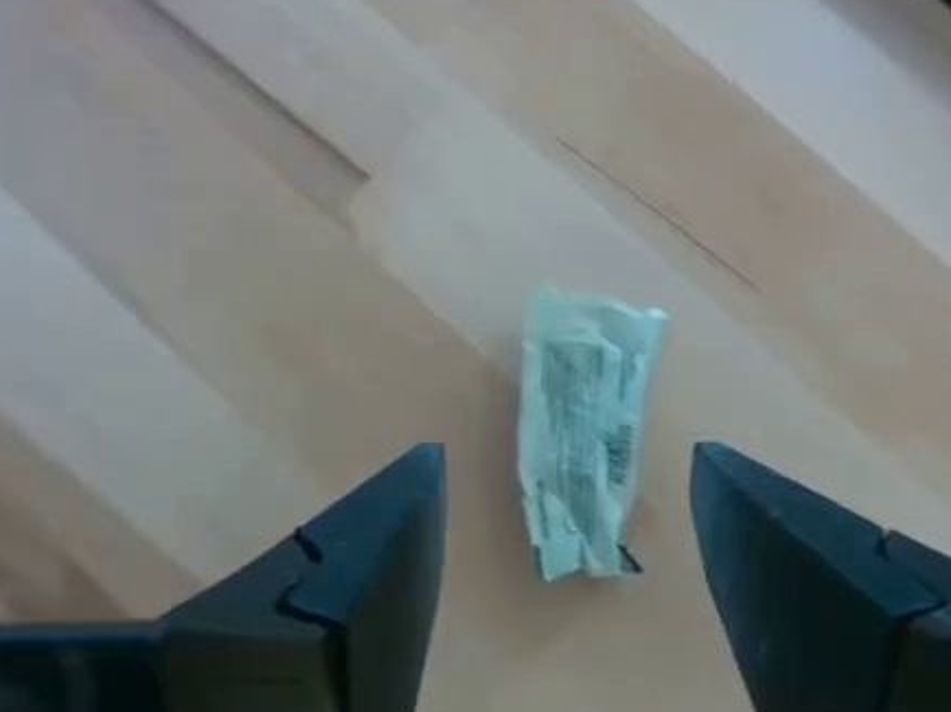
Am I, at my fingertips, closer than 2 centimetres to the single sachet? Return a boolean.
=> False
